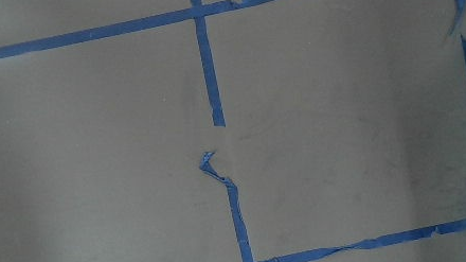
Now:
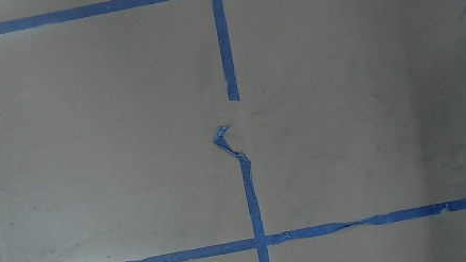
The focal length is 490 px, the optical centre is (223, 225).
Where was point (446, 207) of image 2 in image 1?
[436, 230]
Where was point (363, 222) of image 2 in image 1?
[353, 246]
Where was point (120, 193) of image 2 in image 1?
[104, 221]
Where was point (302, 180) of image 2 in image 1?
[290, 205]
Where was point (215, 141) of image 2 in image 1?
[201, 167]
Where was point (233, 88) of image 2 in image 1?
[218, 114]
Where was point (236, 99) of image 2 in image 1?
[221, 124]
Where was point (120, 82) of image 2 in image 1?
[104, 108]
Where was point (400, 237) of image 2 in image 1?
[391, 261]
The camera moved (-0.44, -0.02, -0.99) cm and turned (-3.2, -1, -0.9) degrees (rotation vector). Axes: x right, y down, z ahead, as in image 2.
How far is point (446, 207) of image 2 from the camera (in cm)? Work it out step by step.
Same point in image 1: (436, 230)
Lens distortion: small
With the camera's turn undone = (436, 230) rotated by (3.2, 1, 0.9) degrees = (447, 206)
Shift in x = 447 - 446 = 1 px, too small to triangulate
Depth: about 46.7 cm
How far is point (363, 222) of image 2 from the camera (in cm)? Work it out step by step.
Same point in image 1: (353, 246)
Lens distortion: small
With the camera's turn undone = (353, 246) rotated by (3.2, 1, 0.9) degrees = (362, 221)
Shift in x = 362 - 363 = -1 px, too small to triangulate
Depth: about 46.9 cm
